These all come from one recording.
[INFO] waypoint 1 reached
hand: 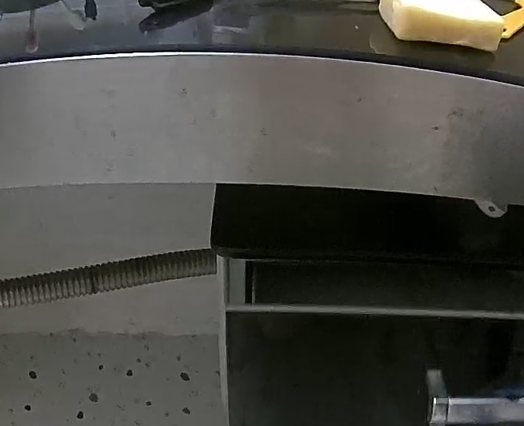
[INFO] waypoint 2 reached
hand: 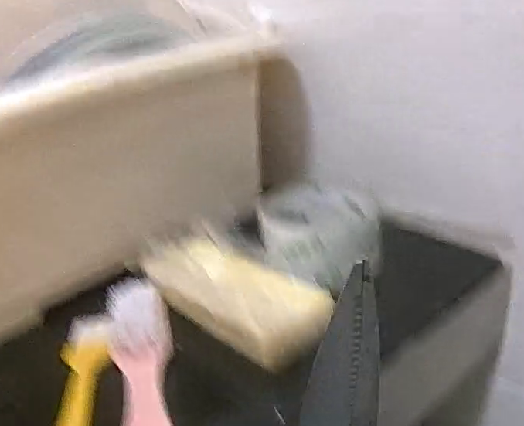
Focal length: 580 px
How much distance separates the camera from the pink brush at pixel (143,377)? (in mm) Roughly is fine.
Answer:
approx. 293 millimetres
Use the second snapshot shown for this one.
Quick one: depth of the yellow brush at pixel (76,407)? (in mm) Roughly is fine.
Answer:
approx. 277 millimetres
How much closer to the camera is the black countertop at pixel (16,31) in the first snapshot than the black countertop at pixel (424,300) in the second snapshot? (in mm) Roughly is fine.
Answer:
87 millimetres
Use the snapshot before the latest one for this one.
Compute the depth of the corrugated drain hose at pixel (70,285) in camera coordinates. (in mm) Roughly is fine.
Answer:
approx. 705 millimetres
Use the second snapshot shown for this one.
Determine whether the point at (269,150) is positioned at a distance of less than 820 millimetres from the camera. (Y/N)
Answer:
Y
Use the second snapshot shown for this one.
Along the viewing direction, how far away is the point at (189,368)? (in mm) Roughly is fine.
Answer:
approx. 306 millimetres
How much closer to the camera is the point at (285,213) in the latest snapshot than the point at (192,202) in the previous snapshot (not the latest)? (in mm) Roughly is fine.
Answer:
392 millimetres
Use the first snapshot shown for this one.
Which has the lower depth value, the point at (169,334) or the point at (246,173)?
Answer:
the point at (246,173)
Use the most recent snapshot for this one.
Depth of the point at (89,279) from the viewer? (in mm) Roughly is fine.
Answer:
approx. 400 millimetres
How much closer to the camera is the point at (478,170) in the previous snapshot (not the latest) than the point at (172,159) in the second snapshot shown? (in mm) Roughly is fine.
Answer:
154 millimetres
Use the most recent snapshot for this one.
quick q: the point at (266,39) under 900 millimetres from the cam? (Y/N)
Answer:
Y
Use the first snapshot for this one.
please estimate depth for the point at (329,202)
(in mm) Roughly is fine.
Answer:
approx. 439 millimetres
